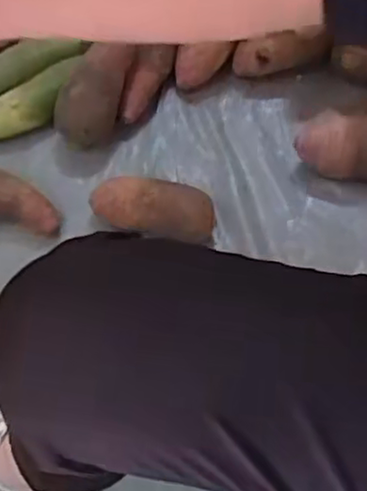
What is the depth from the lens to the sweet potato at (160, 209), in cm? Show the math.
Edges: (89, 197), (215, 217)
Physical size across the line of sight: about 14.9 cm
Size in pixels = sqrt((215 - 89)^2 + (217 - 197)^2) = 128 px
Focal length: about 680 px
Distance from the camera = focal length * physical size / size in pixels = 680 * 14.9 / 128 = 79.2 cm
